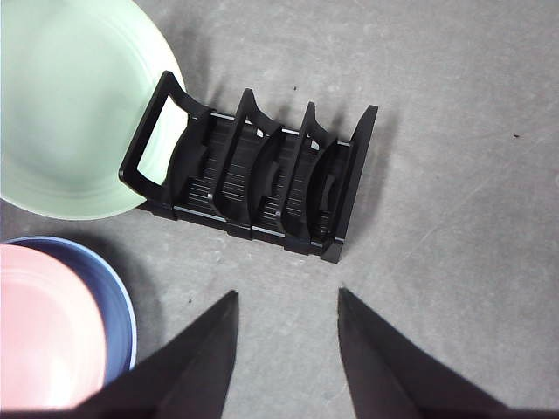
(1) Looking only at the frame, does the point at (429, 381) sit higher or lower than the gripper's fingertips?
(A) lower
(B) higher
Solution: A
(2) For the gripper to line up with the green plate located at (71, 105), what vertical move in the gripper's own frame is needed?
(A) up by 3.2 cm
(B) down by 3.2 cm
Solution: A
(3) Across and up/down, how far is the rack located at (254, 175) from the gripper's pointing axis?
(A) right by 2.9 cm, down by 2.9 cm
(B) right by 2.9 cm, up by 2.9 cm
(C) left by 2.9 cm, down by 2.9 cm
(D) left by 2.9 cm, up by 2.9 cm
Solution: C
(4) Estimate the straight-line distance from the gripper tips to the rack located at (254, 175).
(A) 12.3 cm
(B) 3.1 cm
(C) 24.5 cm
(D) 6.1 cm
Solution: C
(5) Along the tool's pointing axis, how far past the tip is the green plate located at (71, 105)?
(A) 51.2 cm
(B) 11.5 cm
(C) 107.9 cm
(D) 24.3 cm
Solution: D
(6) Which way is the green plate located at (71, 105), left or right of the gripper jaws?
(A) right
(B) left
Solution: B
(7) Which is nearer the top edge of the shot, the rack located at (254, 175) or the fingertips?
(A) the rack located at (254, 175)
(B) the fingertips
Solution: A
